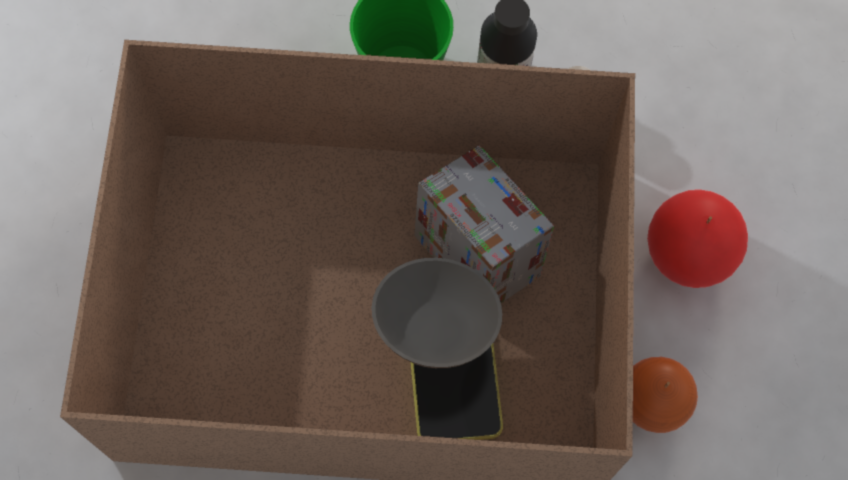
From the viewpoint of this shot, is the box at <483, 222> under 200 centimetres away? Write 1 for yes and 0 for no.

1

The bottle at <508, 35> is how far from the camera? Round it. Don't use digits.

One hundred six centimetres

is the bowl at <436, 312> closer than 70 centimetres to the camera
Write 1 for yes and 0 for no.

0

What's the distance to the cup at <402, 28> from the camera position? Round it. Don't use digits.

One hundred fourteen centimetres

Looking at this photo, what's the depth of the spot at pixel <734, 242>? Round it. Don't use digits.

One hundred three centimetres

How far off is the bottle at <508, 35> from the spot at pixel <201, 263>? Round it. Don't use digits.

Thirty-three centimetres

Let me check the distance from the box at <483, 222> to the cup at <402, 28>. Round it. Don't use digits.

Twenty-four centimetres

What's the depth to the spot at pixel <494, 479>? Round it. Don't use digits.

Ninety-nine centimetres

